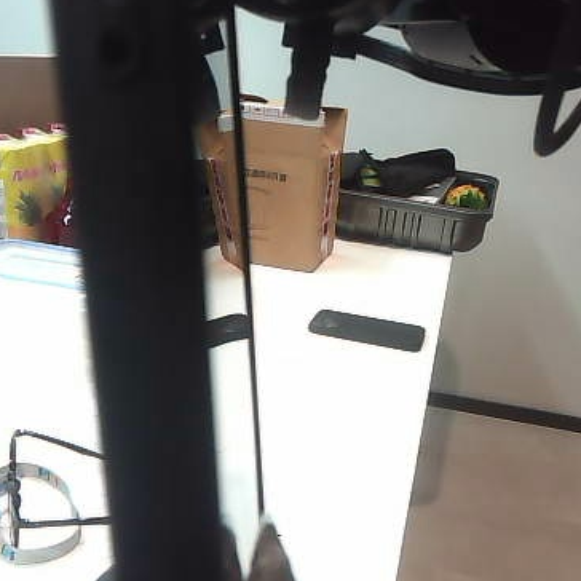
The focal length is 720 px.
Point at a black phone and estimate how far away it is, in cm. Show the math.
Position in the image: (350, 326)
Opposite edges: (311, 320), (423, 340)
Size in the image = sqrt((423 - 311)^2 + (340 - 320)^2) = 114 px
Real size ≈ 16.6 cm
Depth = focal length * real size / size in the image = 720 * 16.6 / 114 = 104.8 cm
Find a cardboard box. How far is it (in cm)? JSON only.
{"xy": [294, 154], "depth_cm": 127.7}
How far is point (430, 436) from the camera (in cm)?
223.3
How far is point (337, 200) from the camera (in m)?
1.441
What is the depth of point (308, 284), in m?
1.262
